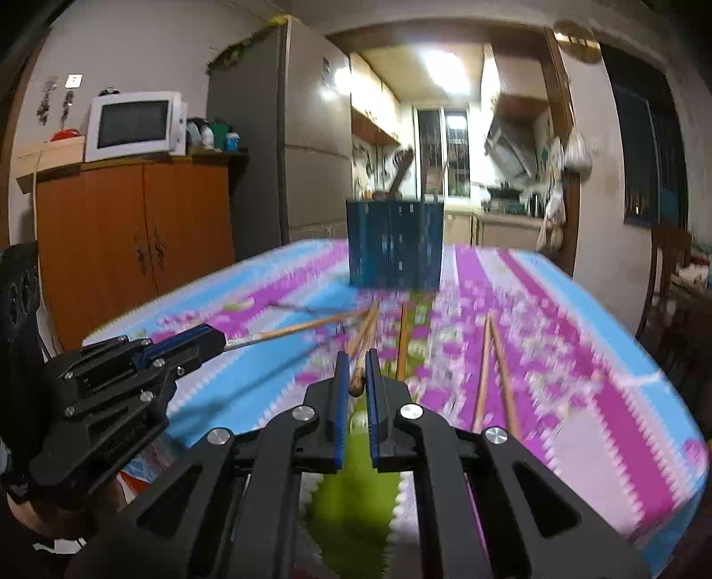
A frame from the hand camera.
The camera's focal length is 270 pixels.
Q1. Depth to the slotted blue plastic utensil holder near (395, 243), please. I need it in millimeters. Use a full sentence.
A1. The slotted blue plastic utensil holder near (395, 243) has a depth from the camera of 389 millimeters.

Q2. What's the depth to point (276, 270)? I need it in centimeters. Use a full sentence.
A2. In camera coordinates, point (276, 270) has a depth of 56.4 centimeters.

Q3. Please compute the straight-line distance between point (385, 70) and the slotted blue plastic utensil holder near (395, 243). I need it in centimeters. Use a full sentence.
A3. The direct distance between point (385, 70) and the slotted blue plastic utensil holder near (395, 243) works out to 286.4 centimeters.

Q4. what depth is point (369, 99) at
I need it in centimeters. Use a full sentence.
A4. The camera is separated from point (369, 99) by 210.7 centimeters.

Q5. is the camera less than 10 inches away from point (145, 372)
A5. yes

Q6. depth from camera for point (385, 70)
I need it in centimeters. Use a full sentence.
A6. The distance from the camera to point (385, 70) is 212.5 centimeters.

